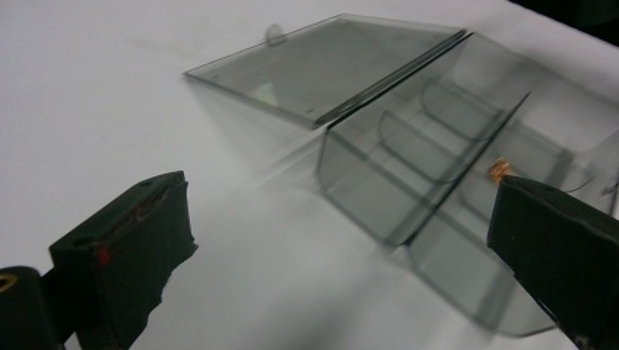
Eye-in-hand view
<question>Depth order question: does the box seen at (408, 181) come after the point at (92, 274) going away from the camera?</question>
<answer>yes</answer>
<question>Who's closer to the camera, the point at (116, 241) or the point at (292, 56)?</question>
<answer>The point at (116, 241) is closer.</answer>
<question>Checking: how far is the point at (427, 130) from my camera right now, in centimetres?</question>
<answer>22.9 cm, roughly.</answer>
<question>How far into the scene is the point at (289, 162), counting from the camera, in centimetres?</question>
<answer>Estimated at 19.2 cm.</answer>
